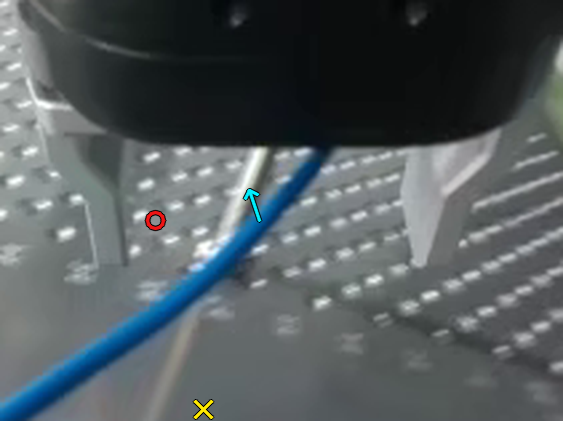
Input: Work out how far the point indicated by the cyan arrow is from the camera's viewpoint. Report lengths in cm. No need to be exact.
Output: 23
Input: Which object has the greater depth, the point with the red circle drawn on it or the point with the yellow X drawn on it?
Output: point with the red circle drawn on it
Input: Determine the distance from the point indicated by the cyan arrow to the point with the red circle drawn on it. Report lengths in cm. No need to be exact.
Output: 4
